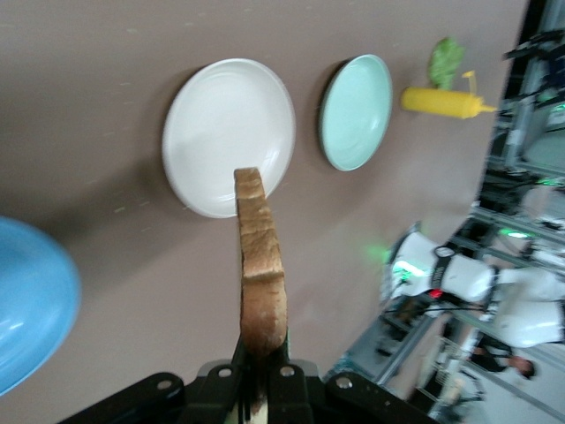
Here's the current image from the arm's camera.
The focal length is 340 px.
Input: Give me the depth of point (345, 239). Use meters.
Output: about 0.79 m
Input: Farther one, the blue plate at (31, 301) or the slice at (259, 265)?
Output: the blue plate
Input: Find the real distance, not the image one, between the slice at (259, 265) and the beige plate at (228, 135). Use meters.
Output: about 0.33 m
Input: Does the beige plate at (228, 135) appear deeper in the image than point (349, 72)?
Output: no
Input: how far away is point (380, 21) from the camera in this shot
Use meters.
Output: about 0.61 m
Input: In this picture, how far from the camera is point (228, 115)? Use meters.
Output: about 0.44 m
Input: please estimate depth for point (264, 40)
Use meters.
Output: about 0.45 m
